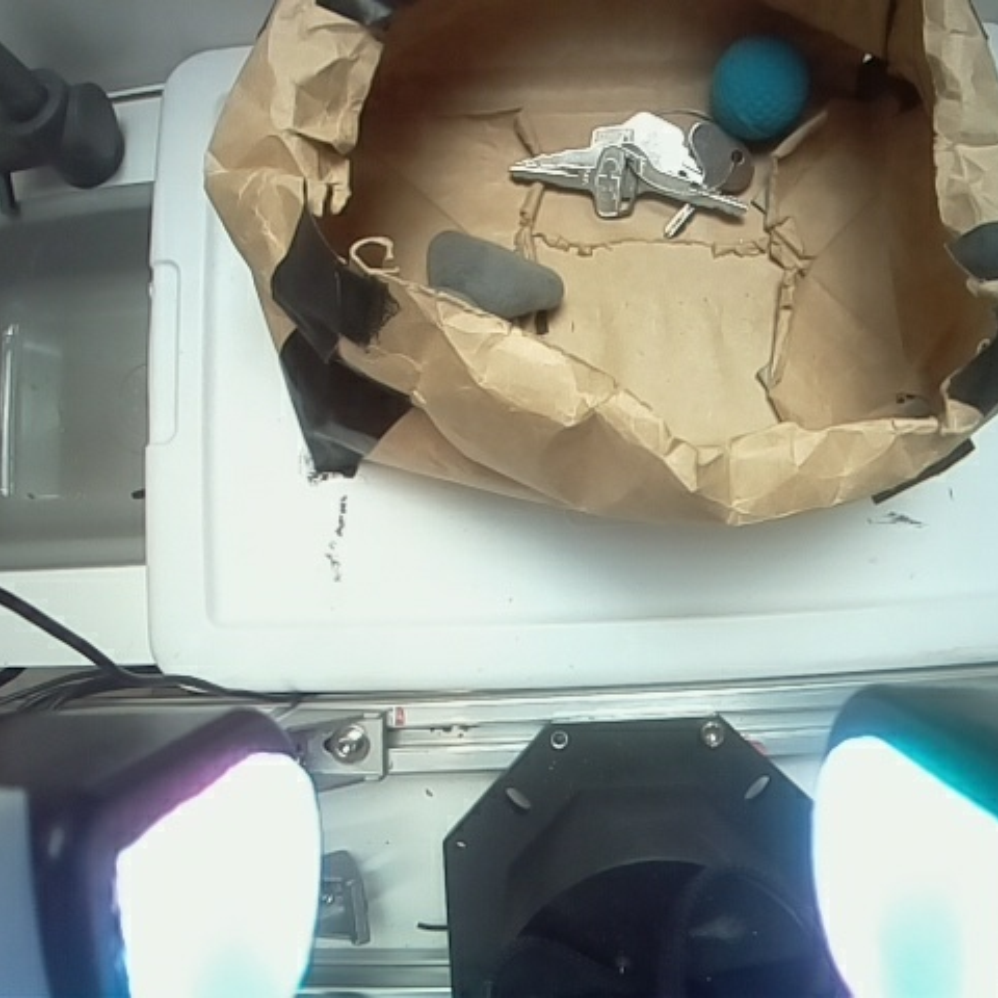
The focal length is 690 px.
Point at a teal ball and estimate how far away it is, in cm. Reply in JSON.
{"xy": [762, 77], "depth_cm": 26.9}
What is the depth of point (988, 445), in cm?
28.2
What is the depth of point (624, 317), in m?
0.29
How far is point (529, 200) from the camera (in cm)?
29.0
